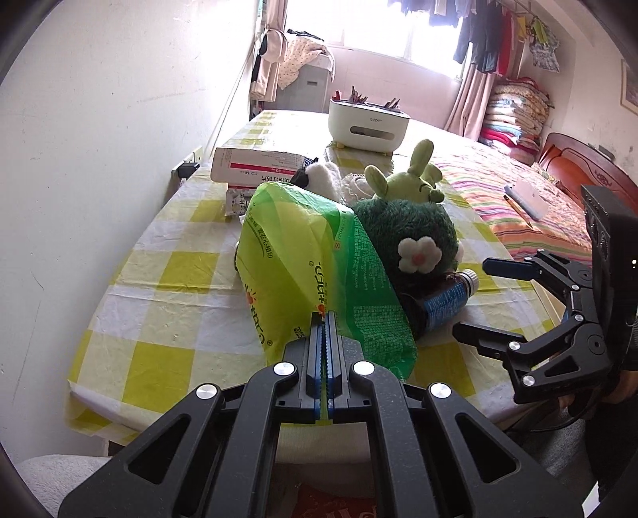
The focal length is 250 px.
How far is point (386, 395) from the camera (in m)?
0.064
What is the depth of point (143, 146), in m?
0.456
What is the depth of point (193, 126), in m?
0.716
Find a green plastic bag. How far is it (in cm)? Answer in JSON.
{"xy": [302, 255], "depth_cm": 12.3}
